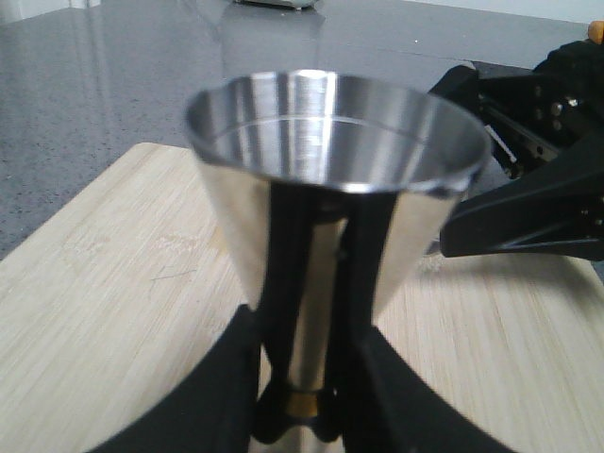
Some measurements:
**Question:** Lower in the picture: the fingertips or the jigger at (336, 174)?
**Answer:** the fingertips

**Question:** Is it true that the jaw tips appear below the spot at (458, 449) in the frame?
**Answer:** no

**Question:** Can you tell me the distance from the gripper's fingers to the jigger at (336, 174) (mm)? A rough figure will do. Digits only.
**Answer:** 49

